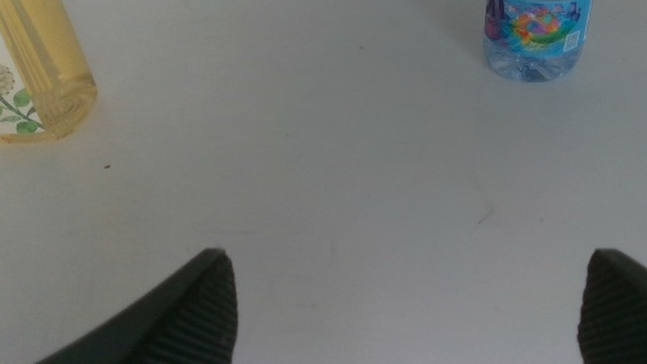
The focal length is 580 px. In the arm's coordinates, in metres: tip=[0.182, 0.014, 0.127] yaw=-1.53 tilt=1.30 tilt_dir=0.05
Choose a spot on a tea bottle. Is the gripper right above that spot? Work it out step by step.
Tea bottle: pixel (13, 44)
Where the gripper would land: below the image
Gap right in the image ~ -0.206 m
Gap up in the image ~ 0.206 m
Image right, in the arm's axes = (cos(yaw), sin(yaw)) = (cos(-1.53), sin(-1.53)) = (0.041, -0.999)
Image up, in the arm's axes = (-sin(yaw), cos(yaw)) = (0.999, 0.041)
Move = gap right * image right + gap up * image up = -0.206 * (0.041, -0.999) + 0.206 * (0.999, 0.041) = (0.197, 0.214) m
Target = tip + move = (0.182, 0.014) + (0.197, 0.214) = (0.379, 0.228) m
Distance to move = sqrt(0.197**2 + 0.214**2) = 0.291 m
Lined up (within 0.02 m)? 0.291 >= 0.02, so no
